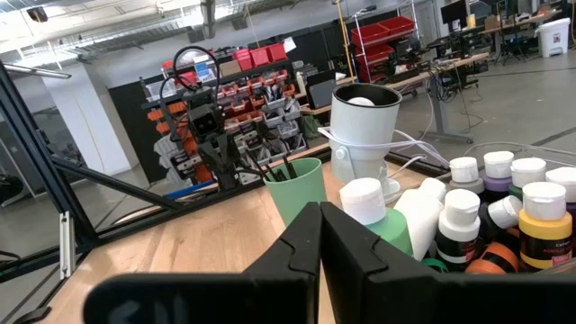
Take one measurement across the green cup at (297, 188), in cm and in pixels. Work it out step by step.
True span: about 7.4 cm
Edges: (274, 200), (322, 176)
Span in the image = sqrt((322 - 274)^2 + (200 - 176)^2) = 54 px
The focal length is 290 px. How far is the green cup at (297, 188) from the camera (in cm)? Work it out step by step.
Depth = focal length * true span / span in the image = 290 * 7.4 / 54 = 39.7 cm
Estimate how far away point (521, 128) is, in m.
2.685
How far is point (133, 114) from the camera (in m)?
3.572
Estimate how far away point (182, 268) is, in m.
0.492
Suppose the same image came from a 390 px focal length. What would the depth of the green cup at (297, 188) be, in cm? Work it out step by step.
Depth = focal length * true span / span in the image = 390 * 7.4 / 54 = 53.4 cm
